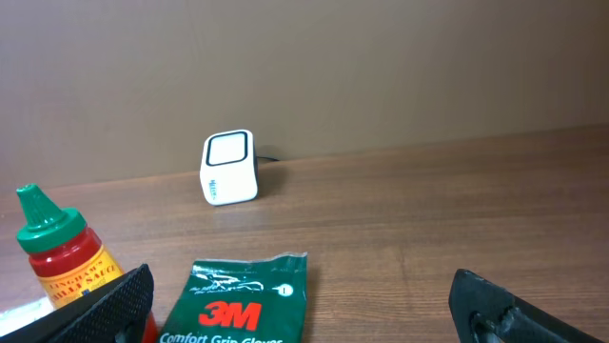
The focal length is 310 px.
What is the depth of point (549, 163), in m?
0.481
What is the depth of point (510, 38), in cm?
51.6
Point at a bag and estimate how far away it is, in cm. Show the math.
Position in the image: (242, 301)
Edge pixels: (180, 298), (305, 298)
Size in the image = 305 - 180 = 125 px
True size ≈ 13.2 cm
Distance from the camera = focal length * true size / size in the image = 310 * 13.2 / 125 = 32.7 cm
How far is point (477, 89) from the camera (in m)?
0.558
